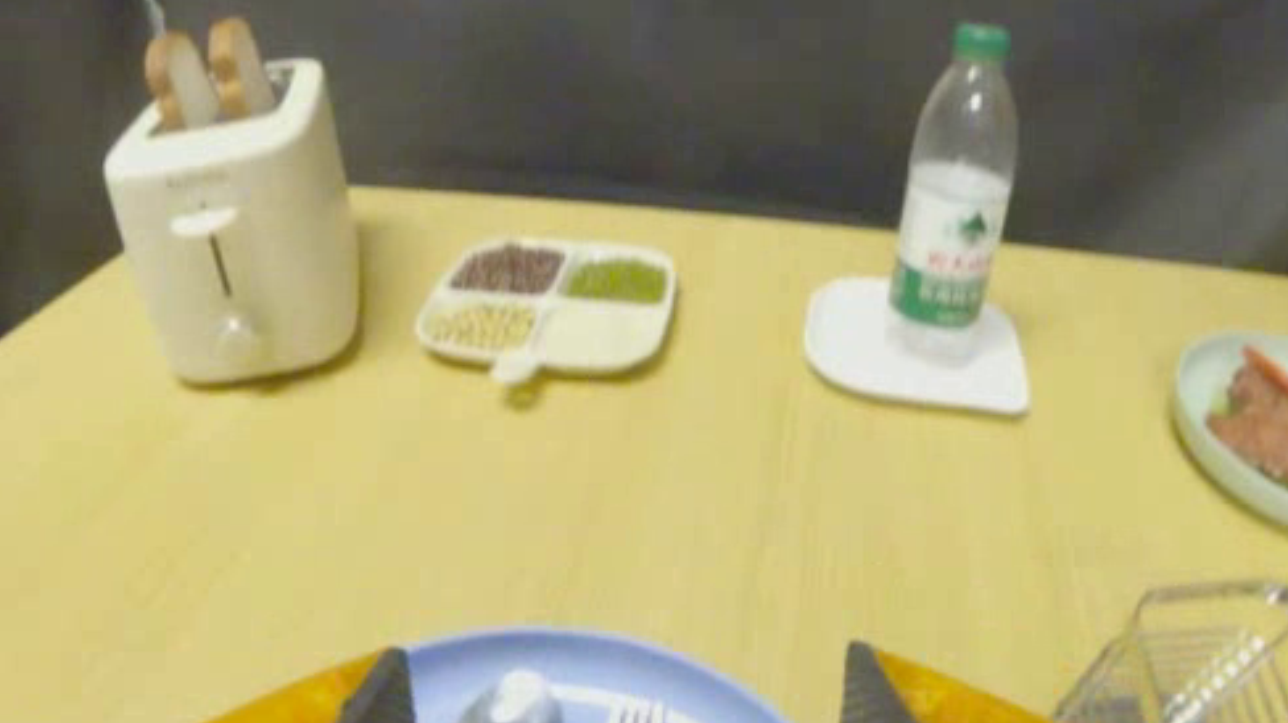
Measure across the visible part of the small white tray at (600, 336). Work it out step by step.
Physical size ~ 16.0 cm
Edge pixels: (431, 293), (670, 315)
Apparent size = sqrt((670 - 431)**2 + (315 - 293)**2) = 240 px
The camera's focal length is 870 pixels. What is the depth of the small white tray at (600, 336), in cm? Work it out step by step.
Depth = focal length * physical size / apparent size = 870 * 16.0 / 240 = 58.0 cm
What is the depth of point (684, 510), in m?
0.42
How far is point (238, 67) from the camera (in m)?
0.48
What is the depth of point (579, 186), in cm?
79.1
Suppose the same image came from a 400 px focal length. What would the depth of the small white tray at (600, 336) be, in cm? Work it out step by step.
Depth = focal length * physical size / apparent size = 400 * 16.0 / 240 = 26.7 cm
